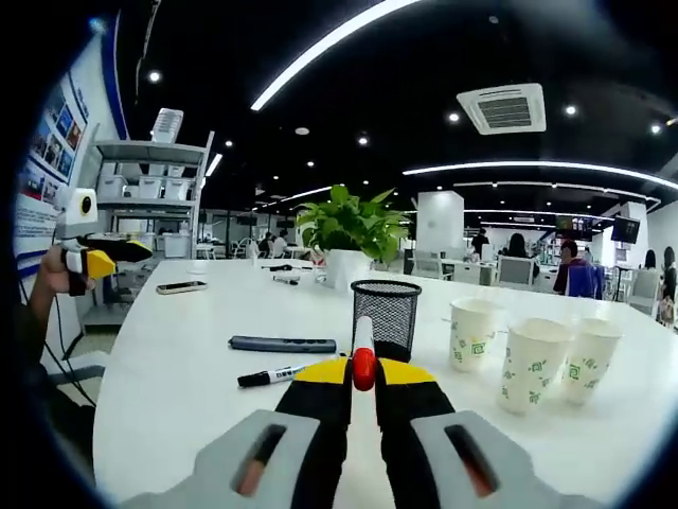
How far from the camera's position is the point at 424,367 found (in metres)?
0.250

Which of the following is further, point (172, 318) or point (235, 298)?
point (235, 298)

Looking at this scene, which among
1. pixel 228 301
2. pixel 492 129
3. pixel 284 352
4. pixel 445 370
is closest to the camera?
pixel 445 370

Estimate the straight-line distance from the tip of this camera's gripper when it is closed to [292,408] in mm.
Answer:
74

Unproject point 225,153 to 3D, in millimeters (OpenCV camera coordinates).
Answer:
(-2693, -2189, 3683)

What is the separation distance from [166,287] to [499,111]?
9.895 feet

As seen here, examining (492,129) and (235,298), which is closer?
(235,298)

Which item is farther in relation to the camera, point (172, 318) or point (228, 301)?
point (228, 301)

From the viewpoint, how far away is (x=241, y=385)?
0.174 metres

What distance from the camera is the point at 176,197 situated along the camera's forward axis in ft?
5.475

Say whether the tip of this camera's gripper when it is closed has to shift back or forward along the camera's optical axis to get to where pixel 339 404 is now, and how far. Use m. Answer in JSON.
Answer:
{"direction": "back", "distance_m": 0.061}

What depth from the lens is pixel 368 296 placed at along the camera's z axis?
0.246 metres

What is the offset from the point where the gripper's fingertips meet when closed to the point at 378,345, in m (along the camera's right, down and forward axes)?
(0.017, 0.046, 0.119)

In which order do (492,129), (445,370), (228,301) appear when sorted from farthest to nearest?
(492,129) > (228,301) > (445,370)

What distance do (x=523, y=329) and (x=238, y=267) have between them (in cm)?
122.5

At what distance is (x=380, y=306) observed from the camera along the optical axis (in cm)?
24.1

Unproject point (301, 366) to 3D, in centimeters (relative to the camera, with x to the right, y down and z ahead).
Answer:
(-6.0, 12.0, 22.3)

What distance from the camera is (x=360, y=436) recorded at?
134 millimetres

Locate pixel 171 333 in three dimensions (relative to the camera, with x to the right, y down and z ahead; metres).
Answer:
(-0.284, 0.116, 0.242)

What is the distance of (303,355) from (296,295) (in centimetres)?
36.0

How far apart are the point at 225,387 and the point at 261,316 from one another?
24.0 centimetres

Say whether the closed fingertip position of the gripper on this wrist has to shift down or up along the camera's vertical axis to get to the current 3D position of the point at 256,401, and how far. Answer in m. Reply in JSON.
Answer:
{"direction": "down", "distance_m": 0.077}

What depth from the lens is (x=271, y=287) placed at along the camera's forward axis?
677mm

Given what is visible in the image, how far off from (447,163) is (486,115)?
84.99 inches

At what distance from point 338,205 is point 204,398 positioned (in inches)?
24.86

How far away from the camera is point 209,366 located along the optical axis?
0.196 m

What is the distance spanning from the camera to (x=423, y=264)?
3441 millimetres
